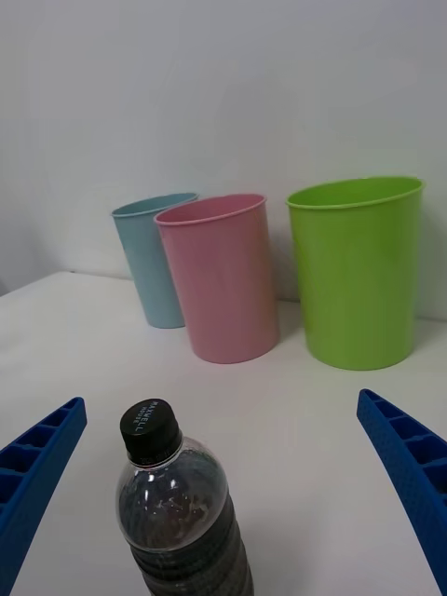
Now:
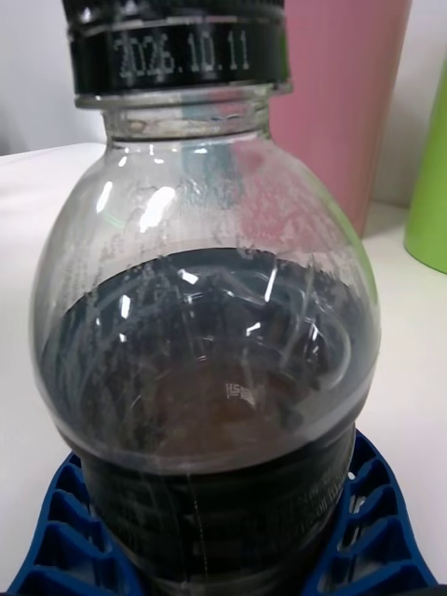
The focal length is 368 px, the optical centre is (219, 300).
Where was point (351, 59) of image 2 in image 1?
[235, 250]
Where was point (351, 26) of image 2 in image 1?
[229, 235]
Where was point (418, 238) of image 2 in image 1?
[311, 343]
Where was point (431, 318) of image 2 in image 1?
[319, 408]
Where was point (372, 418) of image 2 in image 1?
[278, 492]
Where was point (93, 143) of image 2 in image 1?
[63, 272]
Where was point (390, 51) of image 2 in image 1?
[259, 237]
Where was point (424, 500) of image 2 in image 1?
[302, 537]
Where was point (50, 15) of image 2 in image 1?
[14, 182]
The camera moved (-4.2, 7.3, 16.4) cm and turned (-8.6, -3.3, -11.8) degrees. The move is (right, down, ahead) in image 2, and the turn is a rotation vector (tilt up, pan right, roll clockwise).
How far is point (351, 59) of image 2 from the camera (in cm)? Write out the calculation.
In image 1: (235, 250)
Lens distortion: too large to triangulate
Depth ≈ 30.0 cm
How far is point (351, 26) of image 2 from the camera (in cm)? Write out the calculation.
In image 1: (229, 235)
Lens distortion: too large to triangulate
Depth ≈ 28.7 cm
